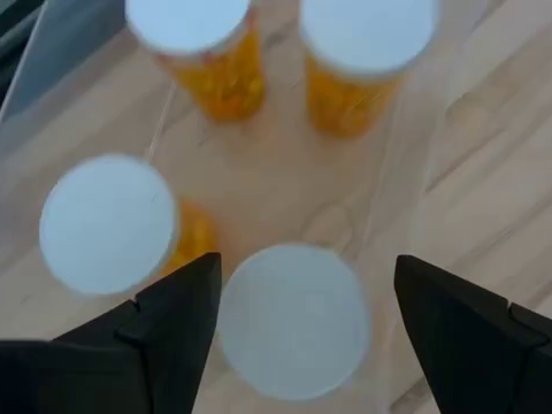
1. If the camera pans left, does the white cap near column 108, row 229 leave the frame later or earlier than whatever is at the centre right now?
1: later
2: earlier
1
2. Turning the photo 90 degrees so its right edge becomes the bottom, would the white cap near column 108, row 229 be below or above the gripper?
1: below
2: above
2
3. If the picture loses rows of pixels from its bottom, does the pale amber medicine bottle near column 198, row 33 outlast the white cap near column 108, row 229?
1: no
2: yes
2
